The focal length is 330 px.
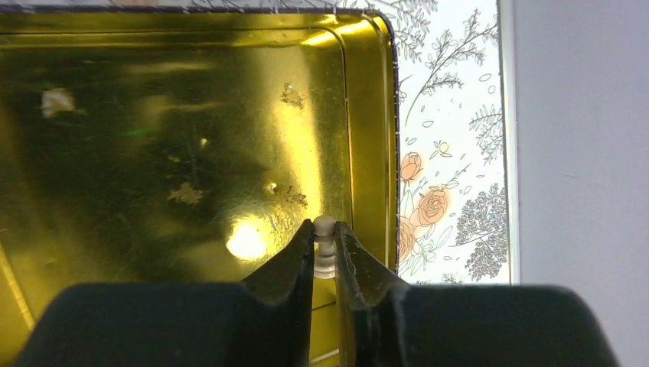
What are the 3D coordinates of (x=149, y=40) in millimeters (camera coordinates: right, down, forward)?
(-78, -64, 143)

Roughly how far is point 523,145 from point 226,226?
0.890 feet

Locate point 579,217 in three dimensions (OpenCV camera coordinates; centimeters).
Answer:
(21.8, 2.6, 28.3)

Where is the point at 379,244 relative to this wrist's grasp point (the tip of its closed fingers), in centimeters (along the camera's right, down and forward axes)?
(3.1, 1.5, 4.3)

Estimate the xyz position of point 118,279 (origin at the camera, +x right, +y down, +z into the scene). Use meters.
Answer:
(-0.106, 0.047, 0.166)

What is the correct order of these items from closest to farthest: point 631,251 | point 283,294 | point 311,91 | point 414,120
point 283,294 → point 311,91 → point 414,120 → point 631,251

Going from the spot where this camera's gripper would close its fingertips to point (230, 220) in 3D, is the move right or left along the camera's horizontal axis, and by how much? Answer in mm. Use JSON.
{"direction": "left", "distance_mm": 52}

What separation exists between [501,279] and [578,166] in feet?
0.383

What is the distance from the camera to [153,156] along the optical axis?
0.514 feet

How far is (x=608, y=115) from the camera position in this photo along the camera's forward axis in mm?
234

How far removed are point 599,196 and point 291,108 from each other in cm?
25.6

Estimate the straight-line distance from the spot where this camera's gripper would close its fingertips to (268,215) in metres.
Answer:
0.052

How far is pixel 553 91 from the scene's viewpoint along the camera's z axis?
260mm

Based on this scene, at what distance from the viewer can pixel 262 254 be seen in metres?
0.194

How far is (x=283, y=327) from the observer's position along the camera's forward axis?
52 millimetres

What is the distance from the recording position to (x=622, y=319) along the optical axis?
0.930ft

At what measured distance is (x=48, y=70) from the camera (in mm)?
134

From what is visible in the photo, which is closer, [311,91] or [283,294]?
[283,294]

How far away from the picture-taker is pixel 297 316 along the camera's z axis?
0.238ft

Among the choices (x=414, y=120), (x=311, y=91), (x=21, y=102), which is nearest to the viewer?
(x=21, y=102)

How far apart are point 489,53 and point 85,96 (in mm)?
237

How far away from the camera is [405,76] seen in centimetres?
20.3

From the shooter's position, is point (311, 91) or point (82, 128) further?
point (311, 91)

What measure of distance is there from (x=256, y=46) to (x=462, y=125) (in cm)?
15.0

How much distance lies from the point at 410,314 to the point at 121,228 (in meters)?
0.166

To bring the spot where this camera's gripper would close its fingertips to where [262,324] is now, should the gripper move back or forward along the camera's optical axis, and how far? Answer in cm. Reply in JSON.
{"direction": "back", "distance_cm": 10.4}

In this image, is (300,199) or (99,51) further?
(300,199)
